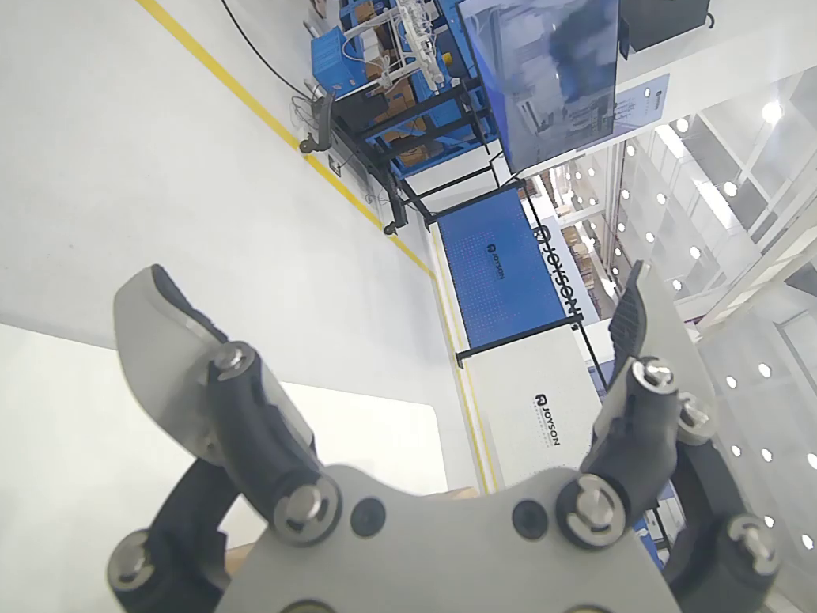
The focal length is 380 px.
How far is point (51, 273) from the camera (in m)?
0.75
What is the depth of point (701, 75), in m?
3.27
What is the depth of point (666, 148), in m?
5.47
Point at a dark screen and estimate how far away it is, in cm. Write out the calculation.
Pixel: (551, 64)
Opposite edges: (482, 79), (617, 36)
Size in the image = √((617 − 482)² + (79 − 36)²) = 142 px
Actual size ≈ 79.6 cm
Distance = focal length × actual size ÷ size in the image = 380 × 79.6 ÷ 142 = 213.0 cm
